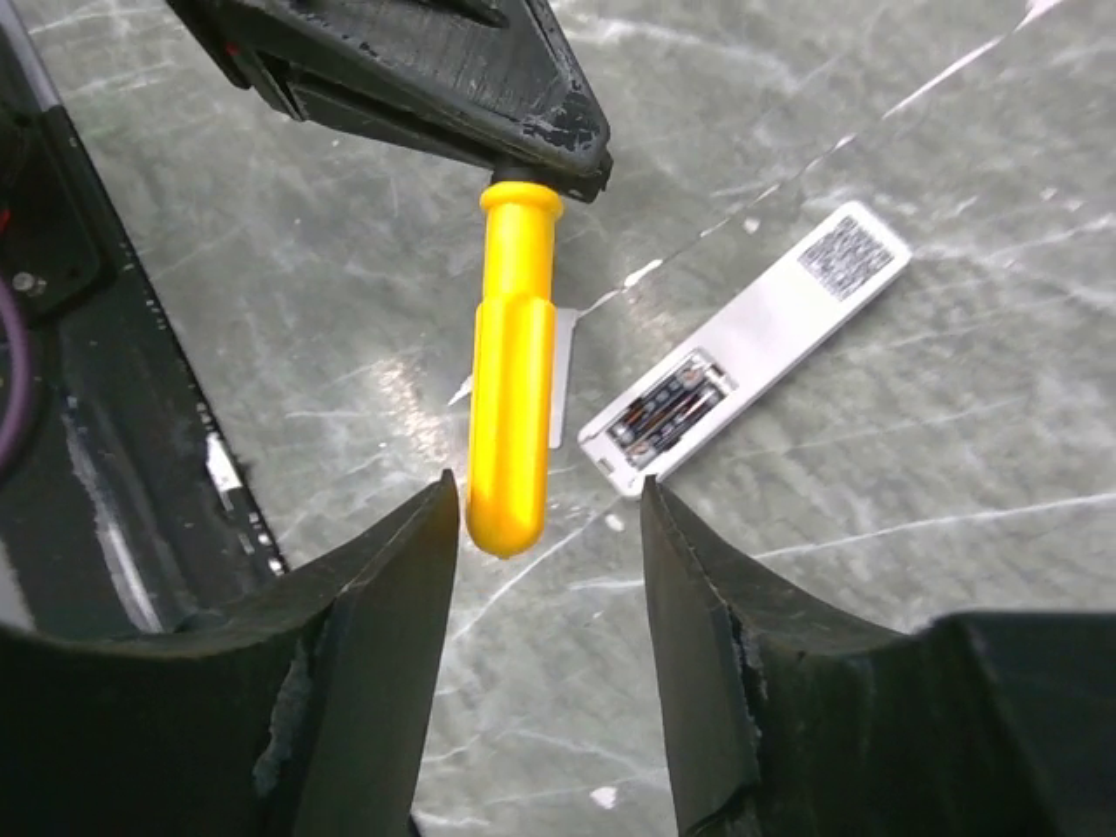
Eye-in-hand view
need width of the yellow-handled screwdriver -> 0.016 m
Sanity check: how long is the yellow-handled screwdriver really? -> 0.082 m
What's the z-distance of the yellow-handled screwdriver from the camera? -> 0.143 m
